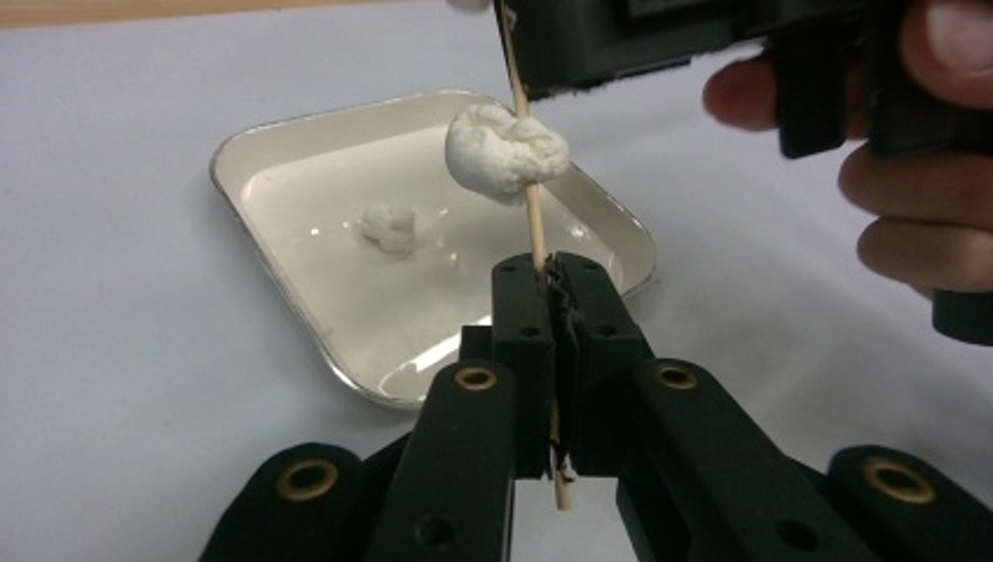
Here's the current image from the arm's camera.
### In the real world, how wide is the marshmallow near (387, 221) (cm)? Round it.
2cm

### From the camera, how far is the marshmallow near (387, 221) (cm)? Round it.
22cm

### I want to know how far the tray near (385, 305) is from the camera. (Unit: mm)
196mm

